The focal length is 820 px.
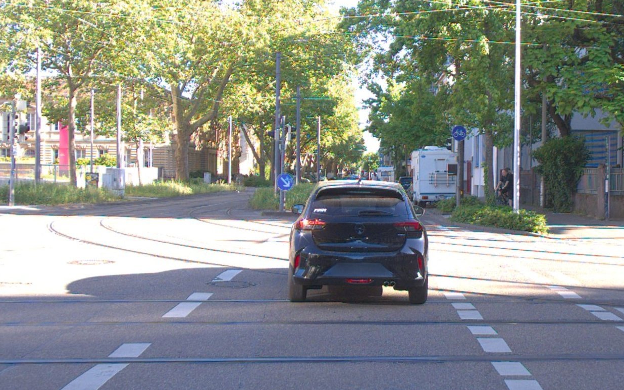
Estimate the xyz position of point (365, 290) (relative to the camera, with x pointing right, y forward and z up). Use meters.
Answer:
(0.58, 8.86, -0.99)

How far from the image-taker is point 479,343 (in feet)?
24.4

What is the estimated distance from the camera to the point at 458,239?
19.1 meters

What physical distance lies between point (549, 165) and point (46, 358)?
28.2 m

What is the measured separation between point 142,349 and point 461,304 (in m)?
4.09

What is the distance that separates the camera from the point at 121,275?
12730 mm

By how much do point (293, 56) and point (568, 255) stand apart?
44.5 m

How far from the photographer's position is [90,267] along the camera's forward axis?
1377 centimetres

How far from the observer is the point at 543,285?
11212mm

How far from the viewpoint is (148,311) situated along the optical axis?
377 inches

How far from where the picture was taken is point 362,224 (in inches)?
355

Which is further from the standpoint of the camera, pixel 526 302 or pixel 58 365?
pixel 526 302

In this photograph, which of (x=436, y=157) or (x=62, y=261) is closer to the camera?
(x=62, y=261)

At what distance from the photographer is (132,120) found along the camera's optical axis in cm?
5216

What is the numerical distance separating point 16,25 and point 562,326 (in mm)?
33225

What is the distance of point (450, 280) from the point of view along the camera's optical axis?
11.9 metres

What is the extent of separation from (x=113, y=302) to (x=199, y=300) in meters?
1.01

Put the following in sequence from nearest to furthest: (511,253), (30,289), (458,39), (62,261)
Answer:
(30,289) → (62,261) → (511,253) → (458,39)

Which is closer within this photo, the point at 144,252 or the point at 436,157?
the point at 144,252

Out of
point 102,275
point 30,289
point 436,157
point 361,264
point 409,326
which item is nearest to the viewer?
point 409,326

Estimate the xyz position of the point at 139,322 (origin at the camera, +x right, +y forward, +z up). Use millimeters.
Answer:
(-1814, 8832, -1284)

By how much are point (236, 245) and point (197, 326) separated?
8902 millimetres

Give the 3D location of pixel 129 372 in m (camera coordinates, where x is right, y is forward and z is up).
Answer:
(-1.46, 6.74, -1.36)
